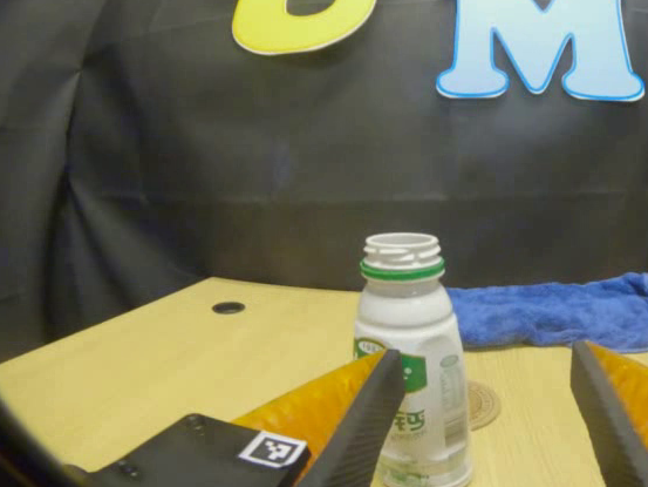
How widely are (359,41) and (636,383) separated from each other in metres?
0.714

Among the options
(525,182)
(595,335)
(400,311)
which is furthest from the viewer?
(525,182)

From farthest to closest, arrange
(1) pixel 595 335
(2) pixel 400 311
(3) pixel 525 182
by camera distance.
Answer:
(3) pixel 525 182, (1) pixel 595 335, (2) pixel 400 311

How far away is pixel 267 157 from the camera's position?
2.350 feet

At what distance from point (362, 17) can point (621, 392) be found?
740 millimetres

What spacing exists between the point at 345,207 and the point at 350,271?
0.139 m

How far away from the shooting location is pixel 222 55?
71.7 centimetres

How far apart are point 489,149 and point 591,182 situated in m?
0.202

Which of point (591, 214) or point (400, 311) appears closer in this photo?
point (400, 311)

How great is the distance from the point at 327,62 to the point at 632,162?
62.4 centimetres

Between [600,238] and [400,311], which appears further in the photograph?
[600,238]

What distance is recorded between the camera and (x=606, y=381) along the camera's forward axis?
9.2 cm

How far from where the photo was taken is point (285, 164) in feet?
2.316

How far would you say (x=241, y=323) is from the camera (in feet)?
2.071

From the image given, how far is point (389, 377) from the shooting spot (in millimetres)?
144

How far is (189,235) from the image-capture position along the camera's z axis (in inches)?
32.92

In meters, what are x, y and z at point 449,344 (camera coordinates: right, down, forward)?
(0.058, 0.059, 0.172)

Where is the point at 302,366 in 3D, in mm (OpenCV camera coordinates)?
(-41, 186, 482)

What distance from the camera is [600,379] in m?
0.095

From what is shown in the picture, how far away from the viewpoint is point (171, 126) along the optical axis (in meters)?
0.795

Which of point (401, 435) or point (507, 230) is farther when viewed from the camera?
point (507, 230)

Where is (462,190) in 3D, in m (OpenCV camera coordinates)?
(0.237, -0.102, 0.598)

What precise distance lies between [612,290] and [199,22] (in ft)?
3.558
